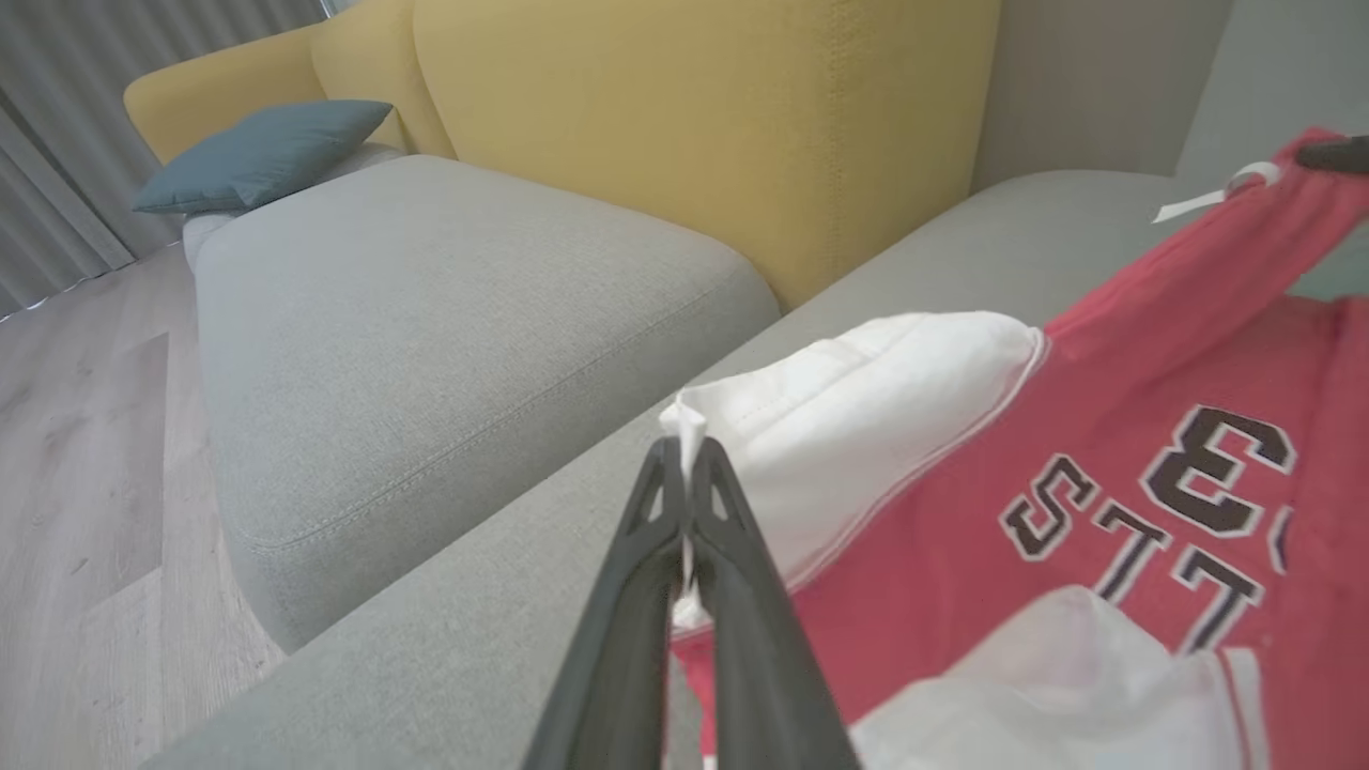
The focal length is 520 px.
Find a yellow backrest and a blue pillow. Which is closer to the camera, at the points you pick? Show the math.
Yellow backrest: pixel (695, 118), depth ≈ 58.5 cm
Blue pillow: pixel (256, 154), depth ≈ 113.1 cm
Compare the depths: 58.5 < 113.1
Answer: yellow backrest
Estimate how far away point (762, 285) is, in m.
0.595
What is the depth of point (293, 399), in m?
0.455
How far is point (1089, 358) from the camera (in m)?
0.237
